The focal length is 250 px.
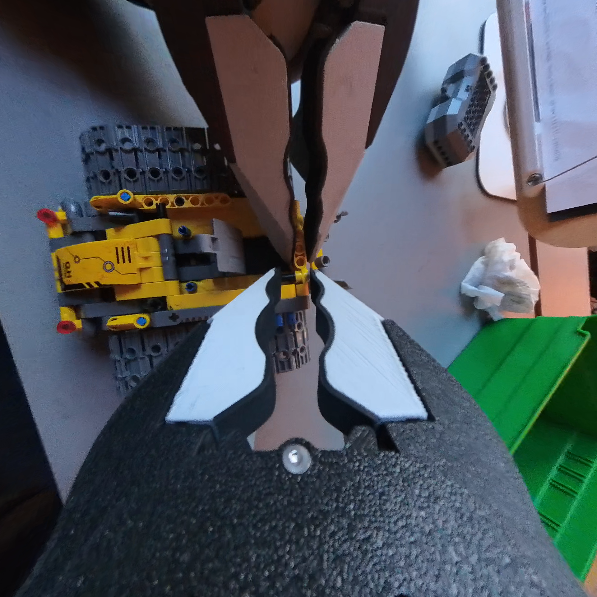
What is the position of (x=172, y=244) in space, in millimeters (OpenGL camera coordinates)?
(-70, 30, -139)

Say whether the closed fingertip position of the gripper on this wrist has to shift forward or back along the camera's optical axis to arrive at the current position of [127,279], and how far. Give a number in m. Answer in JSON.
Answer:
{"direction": "back", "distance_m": 0.020}

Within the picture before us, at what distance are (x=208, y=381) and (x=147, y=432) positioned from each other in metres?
0.018

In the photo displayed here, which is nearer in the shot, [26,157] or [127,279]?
[127,279]

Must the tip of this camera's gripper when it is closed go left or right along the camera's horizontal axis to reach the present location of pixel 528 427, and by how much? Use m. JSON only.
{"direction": "right", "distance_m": 0.188}

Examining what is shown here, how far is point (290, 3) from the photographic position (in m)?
0.091

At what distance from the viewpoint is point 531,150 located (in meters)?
0.244

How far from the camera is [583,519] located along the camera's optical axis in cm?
28.0

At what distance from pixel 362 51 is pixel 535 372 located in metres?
0.299

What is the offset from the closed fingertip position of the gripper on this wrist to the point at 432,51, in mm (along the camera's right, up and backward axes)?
(153, 268, -134)

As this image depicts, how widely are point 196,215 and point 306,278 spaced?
72 mm

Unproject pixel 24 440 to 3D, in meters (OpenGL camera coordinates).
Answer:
(-0.239, -0.123, -0.218)

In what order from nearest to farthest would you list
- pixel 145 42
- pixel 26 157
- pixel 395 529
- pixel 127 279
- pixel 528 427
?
pixel 395 529 → pixel 127 279 → pixel 26 157 → pixel 145 42 → pixel 528 427

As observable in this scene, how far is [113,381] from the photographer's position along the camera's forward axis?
0.180 meters

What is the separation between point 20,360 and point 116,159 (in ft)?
0.467

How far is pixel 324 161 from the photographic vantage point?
11.5cm

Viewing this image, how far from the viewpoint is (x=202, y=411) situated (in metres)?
0.064

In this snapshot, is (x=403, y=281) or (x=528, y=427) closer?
(x=528, y=427)

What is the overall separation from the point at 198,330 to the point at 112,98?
19.6cm

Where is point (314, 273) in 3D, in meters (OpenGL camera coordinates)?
(0.008, 0.013, -0.132)

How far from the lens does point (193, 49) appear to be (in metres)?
0.080

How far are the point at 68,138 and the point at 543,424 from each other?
62.5 cm

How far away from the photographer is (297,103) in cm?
20.3

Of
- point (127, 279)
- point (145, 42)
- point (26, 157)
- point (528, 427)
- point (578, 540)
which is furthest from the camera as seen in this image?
point (578, 540)

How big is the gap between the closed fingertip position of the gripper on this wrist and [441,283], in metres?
0.233

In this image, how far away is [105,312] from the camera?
141 millimetres
